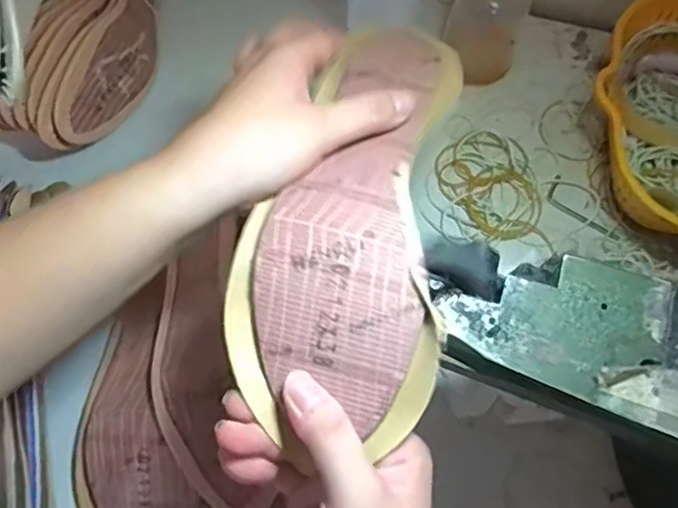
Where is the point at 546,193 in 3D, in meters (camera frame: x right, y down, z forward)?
(0.170, -0.050, 0.495)

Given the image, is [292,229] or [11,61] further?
[11,61]

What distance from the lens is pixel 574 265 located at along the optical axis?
295 mm

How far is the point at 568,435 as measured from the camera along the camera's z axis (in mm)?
439

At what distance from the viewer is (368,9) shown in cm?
42.9

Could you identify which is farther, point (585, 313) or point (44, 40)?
point (44, 40)

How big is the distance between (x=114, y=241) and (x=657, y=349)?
0.253m

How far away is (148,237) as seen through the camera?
0.937 ft

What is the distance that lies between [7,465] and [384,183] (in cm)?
30.9

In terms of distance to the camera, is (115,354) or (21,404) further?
(115,354)

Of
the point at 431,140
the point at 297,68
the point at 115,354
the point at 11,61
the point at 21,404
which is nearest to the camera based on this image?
the point at 297,68

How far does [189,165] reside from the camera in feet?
0.922

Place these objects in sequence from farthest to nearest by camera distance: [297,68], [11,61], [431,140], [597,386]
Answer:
[431,140]
[11,61]
[297,68]
[597,386]

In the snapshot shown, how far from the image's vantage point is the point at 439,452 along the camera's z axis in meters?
0.448

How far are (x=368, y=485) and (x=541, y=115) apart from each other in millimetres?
367

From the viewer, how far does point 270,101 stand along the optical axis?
0.953ft

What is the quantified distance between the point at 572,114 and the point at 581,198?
0.245 feet

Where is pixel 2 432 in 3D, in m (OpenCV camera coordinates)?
(-0.215, 0.114, 0.407)

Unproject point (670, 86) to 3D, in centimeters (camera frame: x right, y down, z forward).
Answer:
(26.0, -13.2, 46.6)

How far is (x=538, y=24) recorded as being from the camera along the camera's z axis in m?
0.542

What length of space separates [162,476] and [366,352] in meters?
0.213

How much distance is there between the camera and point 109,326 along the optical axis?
0.470 meters

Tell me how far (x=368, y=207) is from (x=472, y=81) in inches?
11.13
